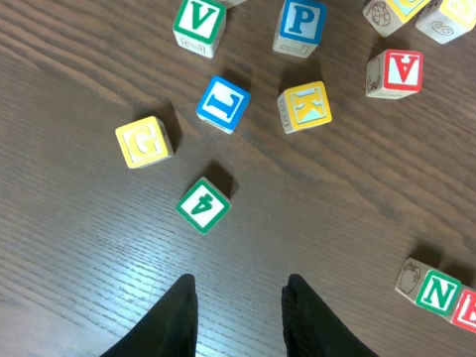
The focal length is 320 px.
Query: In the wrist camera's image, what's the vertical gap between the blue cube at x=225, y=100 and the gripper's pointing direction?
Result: 0.021 m up.
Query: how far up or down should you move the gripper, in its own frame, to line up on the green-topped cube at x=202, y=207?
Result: 0.049 m down.
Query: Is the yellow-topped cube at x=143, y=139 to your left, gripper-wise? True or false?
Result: True.
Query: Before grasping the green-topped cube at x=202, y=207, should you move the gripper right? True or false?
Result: False.
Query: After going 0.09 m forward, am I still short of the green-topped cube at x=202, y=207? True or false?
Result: True.
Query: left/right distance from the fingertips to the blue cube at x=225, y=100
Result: 0.008 m to the left.
